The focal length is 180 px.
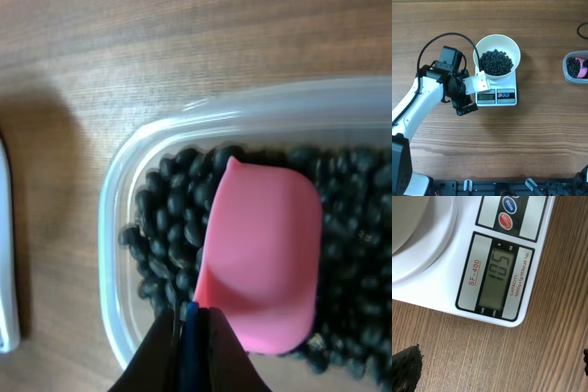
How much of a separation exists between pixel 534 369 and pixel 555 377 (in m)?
0.02

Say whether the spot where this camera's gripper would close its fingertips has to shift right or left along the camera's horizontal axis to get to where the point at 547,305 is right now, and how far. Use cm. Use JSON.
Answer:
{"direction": "right", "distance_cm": 4.8}

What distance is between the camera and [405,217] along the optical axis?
0.09 meters

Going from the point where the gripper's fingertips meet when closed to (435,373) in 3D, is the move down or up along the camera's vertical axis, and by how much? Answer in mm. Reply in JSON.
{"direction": "down", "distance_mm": 46}

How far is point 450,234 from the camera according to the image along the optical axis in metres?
0.15

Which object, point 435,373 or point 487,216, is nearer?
point 487,216

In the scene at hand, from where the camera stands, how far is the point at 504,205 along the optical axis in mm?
151

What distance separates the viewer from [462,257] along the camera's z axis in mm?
153

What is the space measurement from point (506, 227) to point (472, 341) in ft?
0.37

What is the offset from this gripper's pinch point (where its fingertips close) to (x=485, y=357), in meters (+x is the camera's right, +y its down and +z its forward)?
(-0.013, 0.029, 0.082)

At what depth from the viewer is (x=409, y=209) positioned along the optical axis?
93 mm

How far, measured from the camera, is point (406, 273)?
147 millimetres

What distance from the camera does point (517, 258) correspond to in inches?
6.04

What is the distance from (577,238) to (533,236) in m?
0.05

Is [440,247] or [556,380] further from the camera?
[556,380]

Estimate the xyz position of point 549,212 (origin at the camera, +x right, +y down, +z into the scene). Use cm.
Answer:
(5.3, -7.2, 15.0)

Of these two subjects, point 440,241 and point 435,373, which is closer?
point 440,241

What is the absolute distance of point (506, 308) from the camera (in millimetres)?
156

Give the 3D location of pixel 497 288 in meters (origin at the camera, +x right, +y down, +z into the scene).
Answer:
(0.007, -0.005, 0.155)

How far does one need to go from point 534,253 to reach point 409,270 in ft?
0.34

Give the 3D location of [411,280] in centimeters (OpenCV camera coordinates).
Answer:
(-6.5, -1.2, 15.5)

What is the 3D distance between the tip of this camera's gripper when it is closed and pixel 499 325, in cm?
6.4

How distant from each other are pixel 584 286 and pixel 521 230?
0.08 metres

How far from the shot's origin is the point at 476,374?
17.8 centimetres
